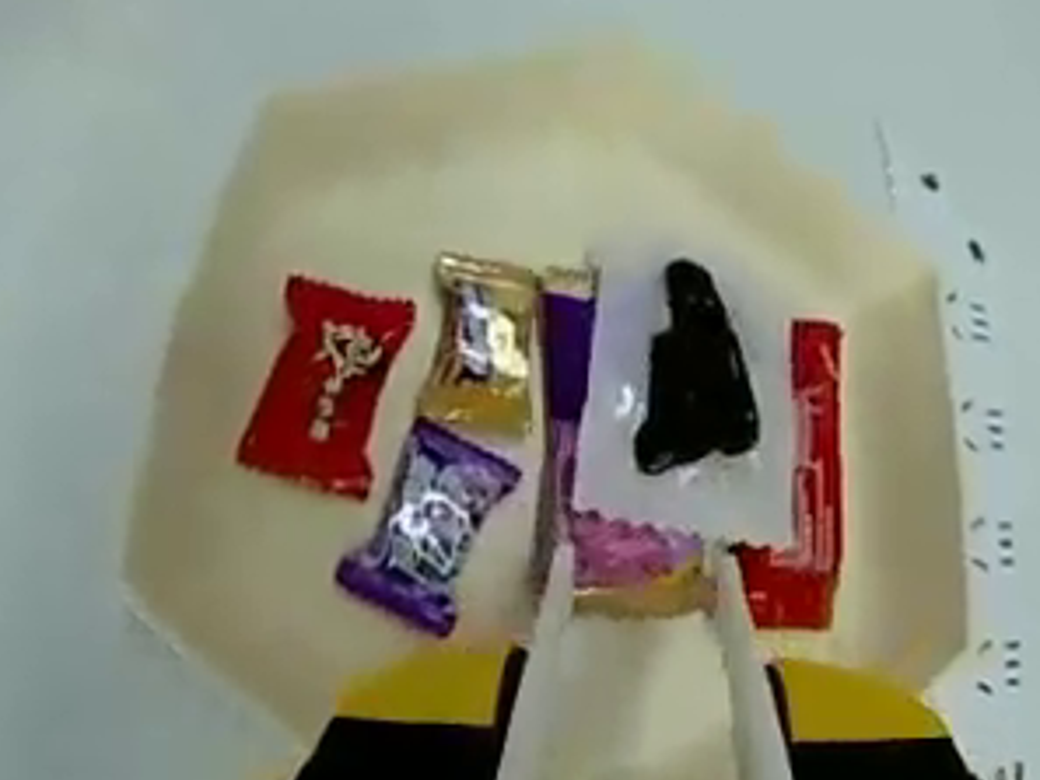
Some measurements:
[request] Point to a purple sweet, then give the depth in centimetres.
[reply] [425, 522], 15.0 centimeters
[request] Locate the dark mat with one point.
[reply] not in frame
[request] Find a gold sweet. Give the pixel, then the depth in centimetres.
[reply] [484, 334], 17.3 centimeters
